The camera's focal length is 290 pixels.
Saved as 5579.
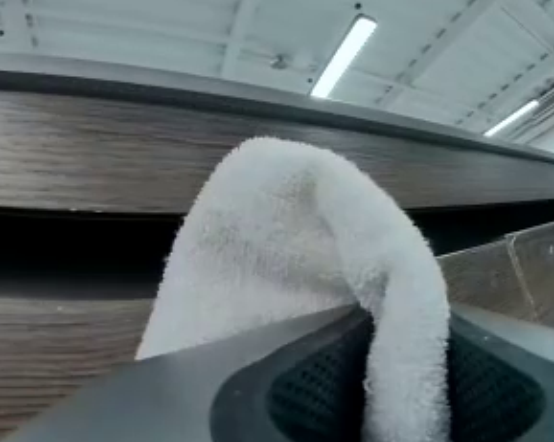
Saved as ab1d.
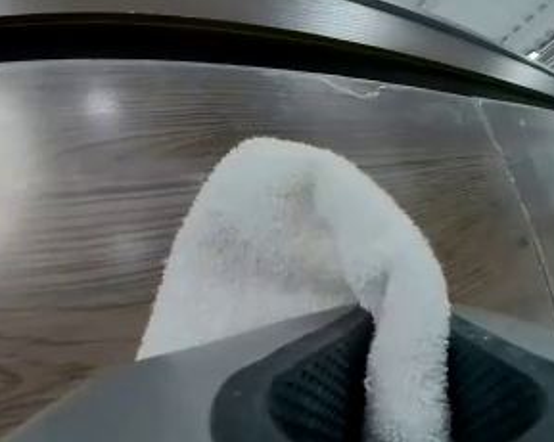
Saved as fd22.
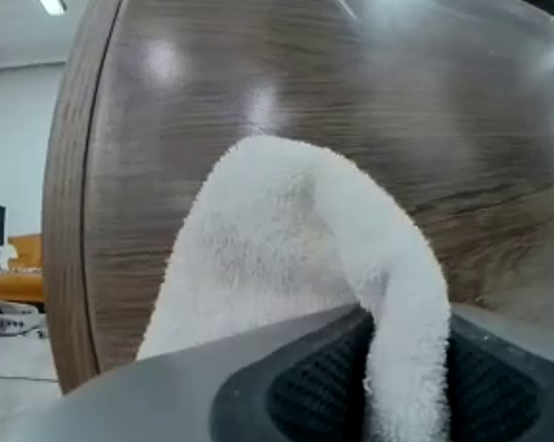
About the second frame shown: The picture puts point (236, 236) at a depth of 109 millimetres.
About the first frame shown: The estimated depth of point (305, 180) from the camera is 97 millimetres.
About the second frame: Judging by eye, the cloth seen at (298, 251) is 104 millimetres from the camera.
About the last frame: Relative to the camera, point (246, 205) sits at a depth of 102 millimetres.
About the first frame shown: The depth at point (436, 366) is 71 millimetres.
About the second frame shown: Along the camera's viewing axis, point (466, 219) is 158 millimetres out.
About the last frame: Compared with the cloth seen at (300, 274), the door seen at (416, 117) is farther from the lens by 31 millimetres.
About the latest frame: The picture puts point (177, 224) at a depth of 119 millimetres.
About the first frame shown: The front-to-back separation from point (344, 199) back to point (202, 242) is 21 millimetres.
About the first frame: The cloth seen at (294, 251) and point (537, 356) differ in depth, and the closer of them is point (537, 356).
